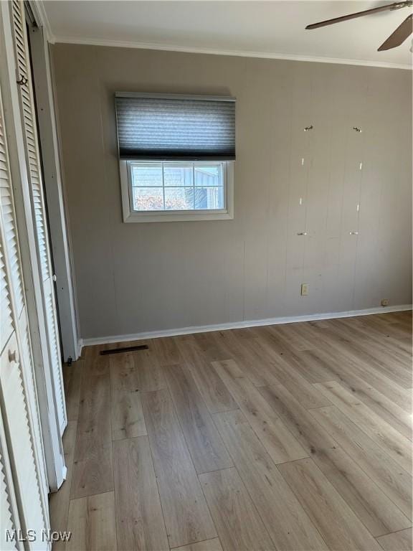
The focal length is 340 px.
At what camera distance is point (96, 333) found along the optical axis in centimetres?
313

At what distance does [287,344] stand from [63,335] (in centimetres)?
192

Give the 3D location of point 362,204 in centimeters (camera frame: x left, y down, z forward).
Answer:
(-163, -74, 357)

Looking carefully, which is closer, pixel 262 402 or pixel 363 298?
pixel 262 402

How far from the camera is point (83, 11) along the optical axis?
229 centimetres

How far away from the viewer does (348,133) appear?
3371 mm

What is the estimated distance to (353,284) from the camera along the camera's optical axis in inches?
148

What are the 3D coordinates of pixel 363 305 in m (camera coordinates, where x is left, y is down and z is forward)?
(-1.76, 0.33, 3.84)

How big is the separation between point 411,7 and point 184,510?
3.30 m

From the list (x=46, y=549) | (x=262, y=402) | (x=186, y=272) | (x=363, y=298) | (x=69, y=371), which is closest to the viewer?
(x=46, y=549)

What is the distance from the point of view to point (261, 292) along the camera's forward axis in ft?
11.4

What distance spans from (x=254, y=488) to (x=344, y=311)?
104 inches

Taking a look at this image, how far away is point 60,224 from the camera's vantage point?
8.36ft

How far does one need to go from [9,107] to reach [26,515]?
48.4 inches

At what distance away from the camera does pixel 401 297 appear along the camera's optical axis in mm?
3941

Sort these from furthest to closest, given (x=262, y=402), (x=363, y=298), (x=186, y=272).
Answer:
(x=363, y=298) → (x=186, y=272) → (x=262, y=402)

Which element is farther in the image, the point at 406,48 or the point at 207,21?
the point at 406,48

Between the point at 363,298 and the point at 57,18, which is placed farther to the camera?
the point at 363,298

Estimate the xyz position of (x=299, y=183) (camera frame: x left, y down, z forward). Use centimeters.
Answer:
(-91, -90, 334)

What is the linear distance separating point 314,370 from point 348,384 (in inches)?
10.9

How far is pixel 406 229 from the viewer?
3.77m

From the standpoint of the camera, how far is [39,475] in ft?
3.86

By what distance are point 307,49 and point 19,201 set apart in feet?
9.53
